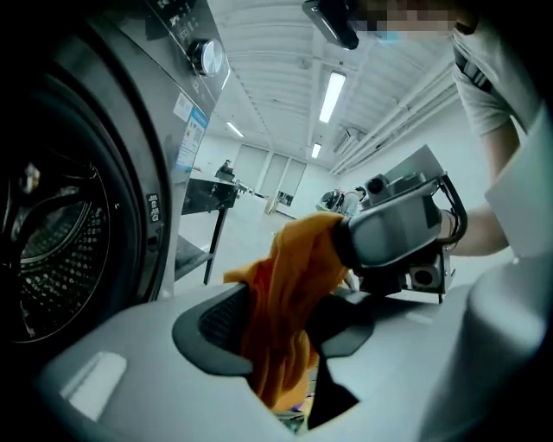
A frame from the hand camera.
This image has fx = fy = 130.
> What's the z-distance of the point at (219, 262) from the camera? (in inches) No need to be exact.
From where the picture was taken, the point at (219, 262) is about 53 inches away.
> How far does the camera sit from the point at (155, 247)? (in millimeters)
The point at (155, 247) lies at roughly 201 millimeters from the camera.
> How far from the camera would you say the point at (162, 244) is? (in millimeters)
Relative to the camera, the point at (162, 244) sits at a depth of 221 millimeters.
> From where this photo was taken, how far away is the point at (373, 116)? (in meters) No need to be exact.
Measured from the camera, the point at (373, 116) is 1.71 meters away.
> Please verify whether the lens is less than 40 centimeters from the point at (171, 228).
Yes.
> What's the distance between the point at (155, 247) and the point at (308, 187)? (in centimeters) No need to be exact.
Between the point at (155, 247) and the point at (308, 187), the distance is 490 centimeters.
